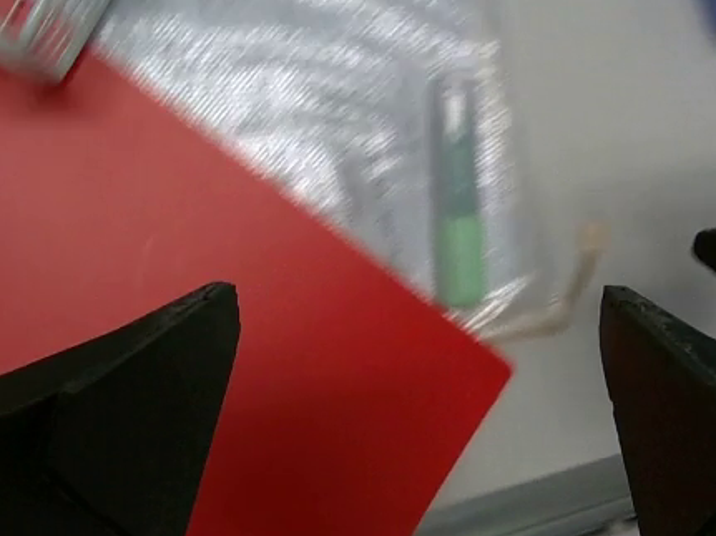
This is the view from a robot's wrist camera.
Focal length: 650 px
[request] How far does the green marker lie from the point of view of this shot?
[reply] It's about 32.9 cm away.
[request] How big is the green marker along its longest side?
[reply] 12.2 cm or so.
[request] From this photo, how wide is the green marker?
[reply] I'd put it at 2.2 cm.
